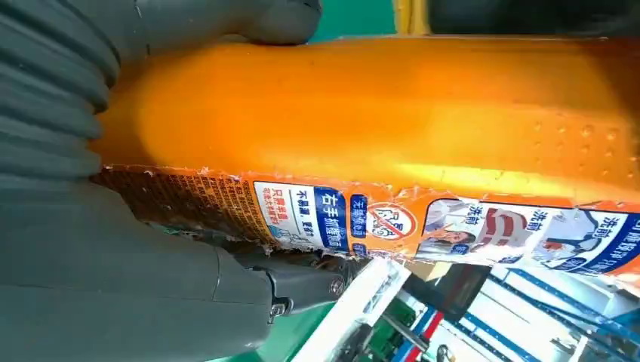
The surface at (351, 299) appears at a camera distance of 806 mm.
